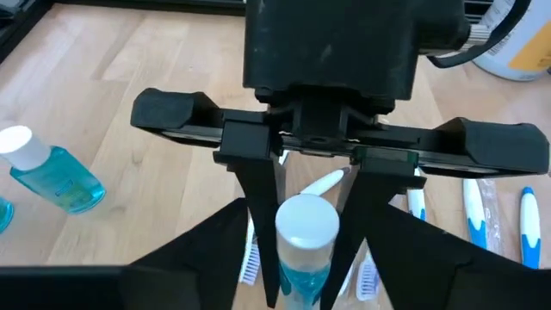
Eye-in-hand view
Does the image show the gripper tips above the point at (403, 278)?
Yep.
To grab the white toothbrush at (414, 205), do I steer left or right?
Right for the white toothbrush at (414, 205).
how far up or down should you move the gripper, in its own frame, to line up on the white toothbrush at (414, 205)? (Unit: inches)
Move the gripper 2.8 in down.
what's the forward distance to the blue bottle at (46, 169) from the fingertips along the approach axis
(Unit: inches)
3.0 in in the pointing direction.
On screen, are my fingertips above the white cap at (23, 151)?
Nope.
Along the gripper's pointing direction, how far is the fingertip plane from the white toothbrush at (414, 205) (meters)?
That'd be 0.127 m.
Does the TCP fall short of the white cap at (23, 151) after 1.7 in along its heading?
yep
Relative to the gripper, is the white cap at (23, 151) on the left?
yep
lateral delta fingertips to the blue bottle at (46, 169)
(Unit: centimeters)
That's 16.7 cm left.
